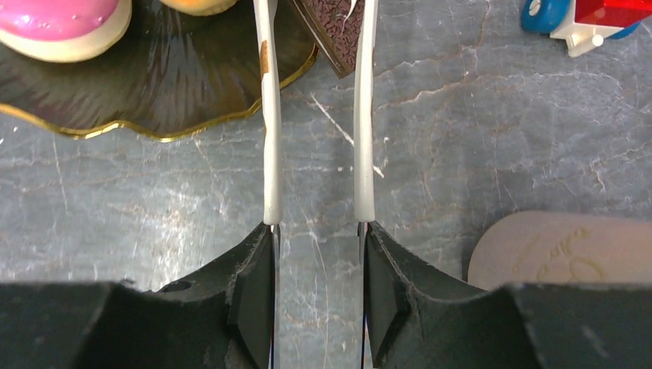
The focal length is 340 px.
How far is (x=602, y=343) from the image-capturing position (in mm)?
31

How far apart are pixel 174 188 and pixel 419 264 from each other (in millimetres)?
165

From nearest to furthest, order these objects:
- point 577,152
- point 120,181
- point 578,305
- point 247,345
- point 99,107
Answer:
1. point 578,305
2. point 247,345
3. point 99,107
4. point 120,181
5. point 577,152

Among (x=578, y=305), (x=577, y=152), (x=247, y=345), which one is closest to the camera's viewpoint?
(x=578, y=305)

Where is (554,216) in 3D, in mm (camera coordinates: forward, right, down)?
(183, 125, 17)

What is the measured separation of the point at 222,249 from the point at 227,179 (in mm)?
44

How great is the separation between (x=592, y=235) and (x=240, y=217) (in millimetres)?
179

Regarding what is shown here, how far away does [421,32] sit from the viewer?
216mm

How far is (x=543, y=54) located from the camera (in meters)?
0.222

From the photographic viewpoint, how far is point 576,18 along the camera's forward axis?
19.5 cm

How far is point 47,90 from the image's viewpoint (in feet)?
0.564

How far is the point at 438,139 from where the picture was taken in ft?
0.710

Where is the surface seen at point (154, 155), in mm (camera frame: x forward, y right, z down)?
(204, -105, -18)

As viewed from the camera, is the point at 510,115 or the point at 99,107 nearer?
the point at 99,107

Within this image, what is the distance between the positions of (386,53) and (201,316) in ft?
0.666

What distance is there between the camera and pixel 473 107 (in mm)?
218

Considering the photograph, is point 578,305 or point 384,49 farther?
point 384,49

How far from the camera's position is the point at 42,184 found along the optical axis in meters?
0.199

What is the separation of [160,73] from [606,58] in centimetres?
28.4

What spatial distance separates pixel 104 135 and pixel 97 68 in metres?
0.041

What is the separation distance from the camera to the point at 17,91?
0.167 meters

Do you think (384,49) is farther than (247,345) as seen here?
Yes

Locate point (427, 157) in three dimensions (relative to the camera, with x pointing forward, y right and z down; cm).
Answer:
(21.6, 6.5, -1.7)
